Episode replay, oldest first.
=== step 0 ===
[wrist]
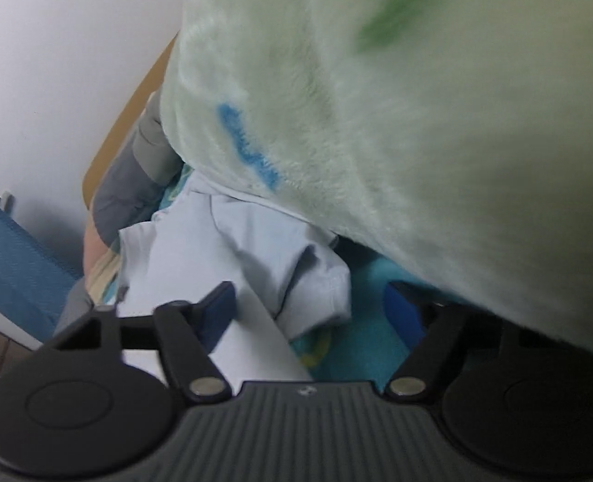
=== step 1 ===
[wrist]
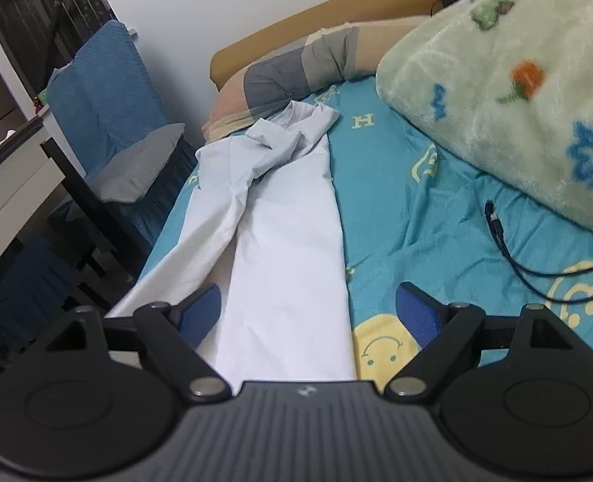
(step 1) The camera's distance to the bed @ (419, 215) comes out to 367 mm.
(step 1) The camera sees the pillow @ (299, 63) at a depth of 763 mm.
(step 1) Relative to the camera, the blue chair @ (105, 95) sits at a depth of 1138 mm.
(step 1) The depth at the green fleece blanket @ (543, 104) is 250 mm.
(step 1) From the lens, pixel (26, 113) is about 1469 mm away.
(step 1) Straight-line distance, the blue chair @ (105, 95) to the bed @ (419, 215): 1313 mm.
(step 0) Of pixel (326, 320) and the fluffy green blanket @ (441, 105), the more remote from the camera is pixel (326, 320).
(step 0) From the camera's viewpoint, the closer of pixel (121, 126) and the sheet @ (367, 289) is the sheet @ (367, 289).
